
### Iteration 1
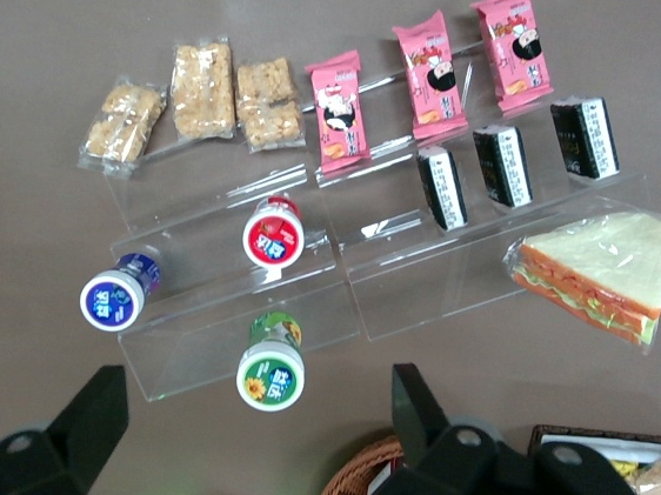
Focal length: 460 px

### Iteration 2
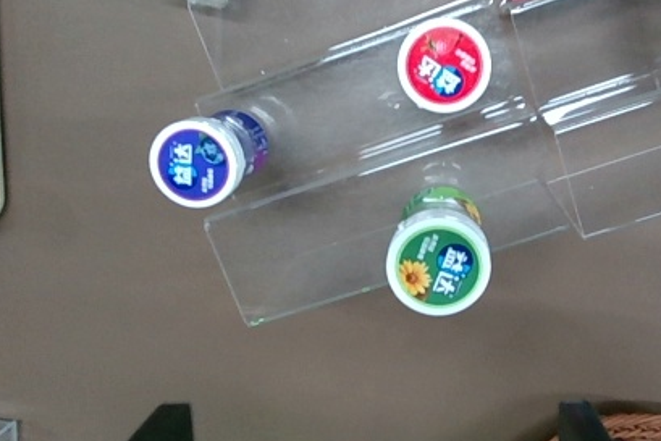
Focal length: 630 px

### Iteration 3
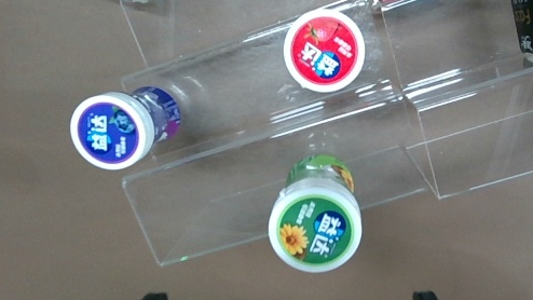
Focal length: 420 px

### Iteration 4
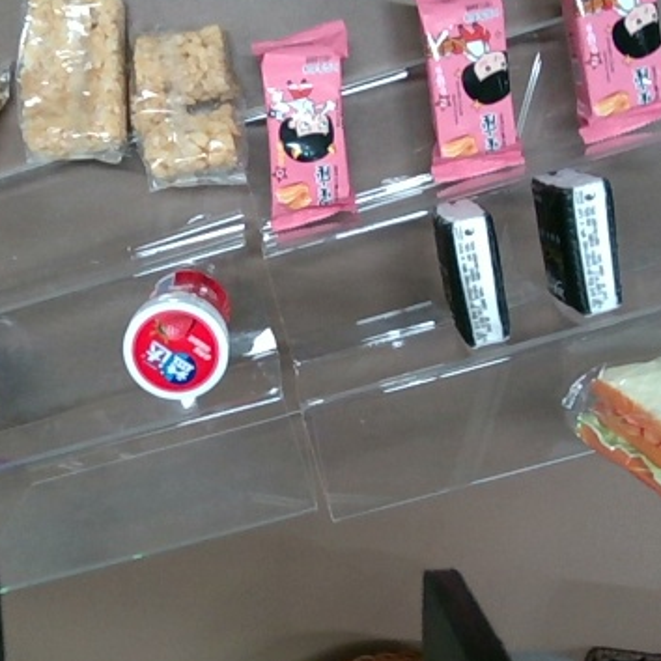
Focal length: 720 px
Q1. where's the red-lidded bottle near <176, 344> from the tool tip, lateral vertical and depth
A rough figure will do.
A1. Left 0.04 m, up 0.02 m, forward 0.22 m.

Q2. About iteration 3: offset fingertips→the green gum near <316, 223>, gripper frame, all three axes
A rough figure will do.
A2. Right 0.01 m, up 0.00 m, forward 0.09 m.

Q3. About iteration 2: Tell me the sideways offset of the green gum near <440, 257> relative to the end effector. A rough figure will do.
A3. Right 0.02 m.

